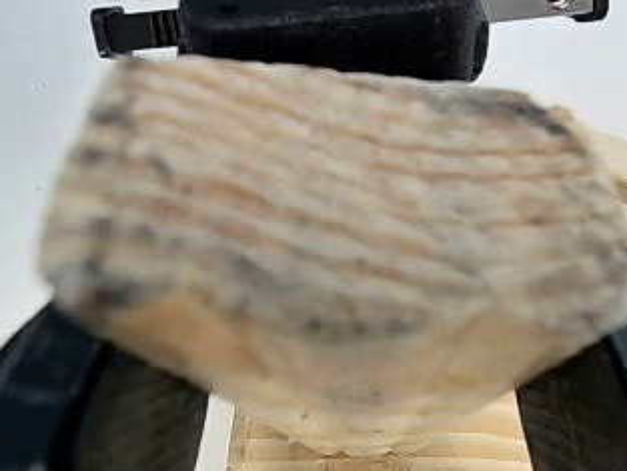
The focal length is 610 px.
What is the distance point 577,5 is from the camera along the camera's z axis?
5.49 inches

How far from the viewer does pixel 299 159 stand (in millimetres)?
64

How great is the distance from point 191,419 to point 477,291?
44mm

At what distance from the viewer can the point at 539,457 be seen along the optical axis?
0.259 ft

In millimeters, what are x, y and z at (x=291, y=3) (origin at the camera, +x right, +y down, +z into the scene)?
(-4, -38, 96)

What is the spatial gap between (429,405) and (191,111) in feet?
0.133

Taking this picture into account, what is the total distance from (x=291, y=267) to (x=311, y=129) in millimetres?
16

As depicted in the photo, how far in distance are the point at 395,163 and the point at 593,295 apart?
0.024m

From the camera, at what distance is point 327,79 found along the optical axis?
73mm

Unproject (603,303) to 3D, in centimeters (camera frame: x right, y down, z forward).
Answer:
(2.9, 0.7, 6.0)

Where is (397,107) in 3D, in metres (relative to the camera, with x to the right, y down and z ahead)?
(0.010, -0.014, 0.067)

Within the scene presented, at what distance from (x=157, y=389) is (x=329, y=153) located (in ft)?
0.112

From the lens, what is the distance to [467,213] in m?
0.062

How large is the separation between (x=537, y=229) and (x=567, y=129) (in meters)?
0.012

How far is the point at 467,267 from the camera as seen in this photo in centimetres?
6.0

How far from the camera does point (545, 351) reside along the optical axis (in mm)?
62

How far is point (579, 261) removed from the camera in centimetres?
6.1

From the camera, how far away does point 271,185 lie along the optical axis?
0.206 feet
